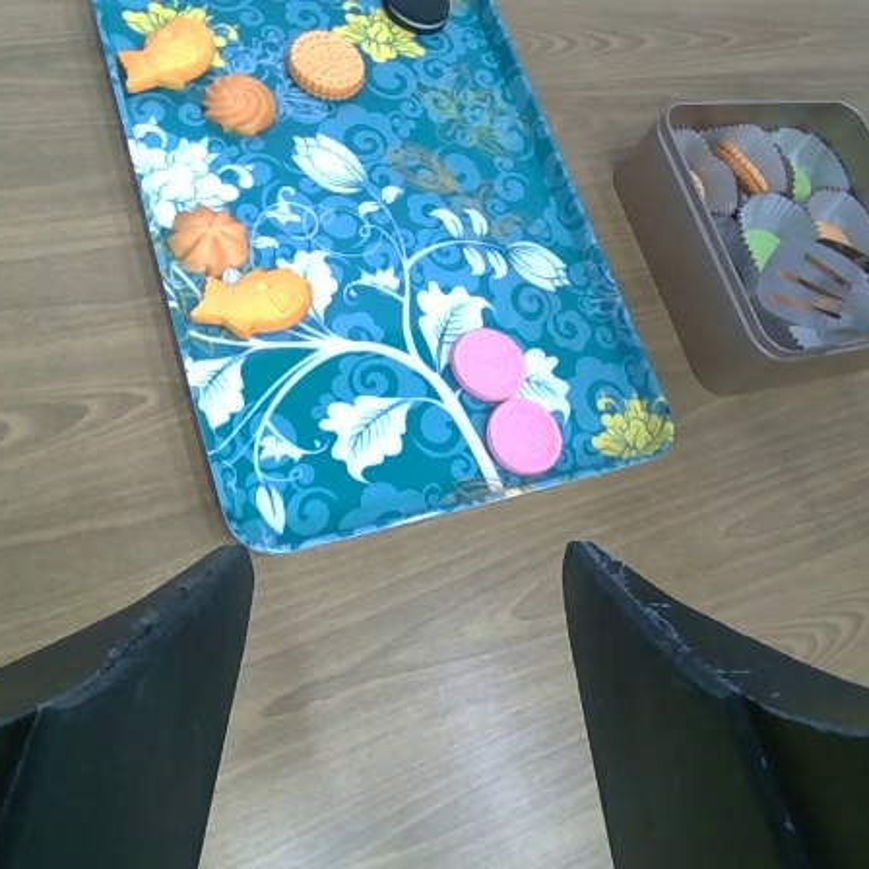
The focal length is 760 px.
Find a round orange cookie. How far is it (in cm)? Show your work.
Location: (326, 66)
Edges: (289, 65), (363, 65)
Size in pixels = 363 - 289 = 74 px
Real size ≈ 4.5 cm
Depth = focal length · real size / size in pixels = 760 · 4.5 / 74 = 46.2 cm
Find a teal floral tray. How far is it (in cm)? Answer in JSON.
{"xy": [421, 202], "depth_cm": 45.7}
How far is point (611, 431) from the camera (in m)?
0.443
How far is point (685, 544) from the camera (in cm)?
43.9
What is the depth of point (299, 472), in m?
0.378
